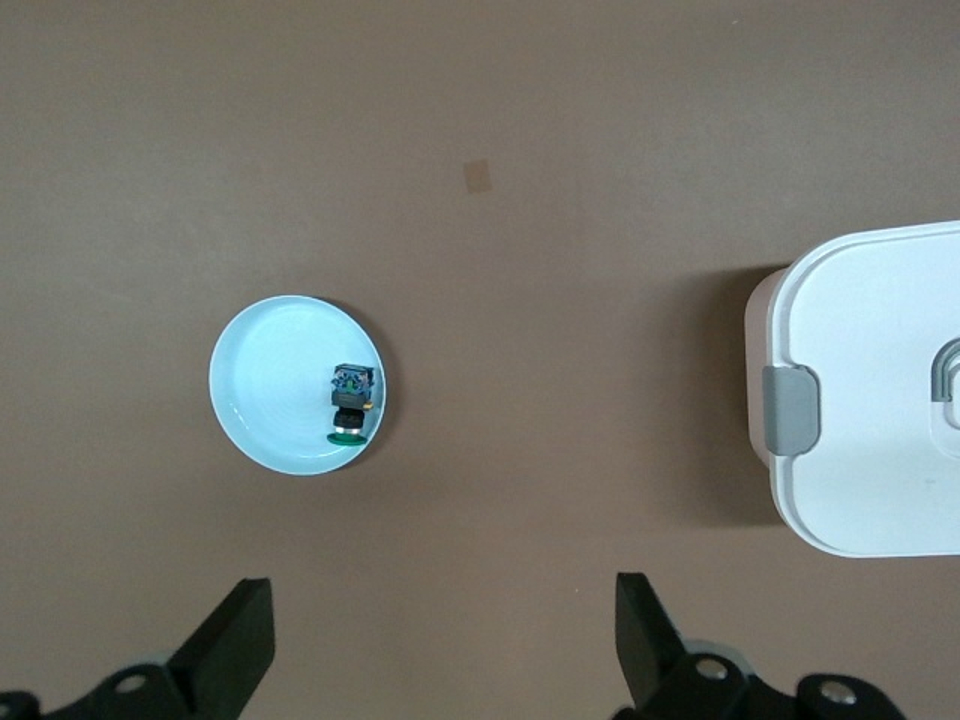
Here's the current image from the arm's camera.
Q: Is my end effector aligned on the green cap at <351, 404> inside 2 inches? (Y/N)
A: N
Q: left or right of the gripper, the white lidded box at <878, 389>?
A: right
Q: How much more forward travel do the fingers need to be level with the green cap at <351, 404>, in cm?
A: 40.8
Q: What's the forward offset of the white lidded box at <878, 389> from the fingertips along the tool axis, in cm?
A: 24.5
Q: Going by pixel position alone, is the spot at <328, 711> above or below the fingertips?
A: below
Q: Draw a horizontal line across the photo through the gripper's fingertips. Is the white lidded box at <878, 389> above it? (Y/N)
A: Y
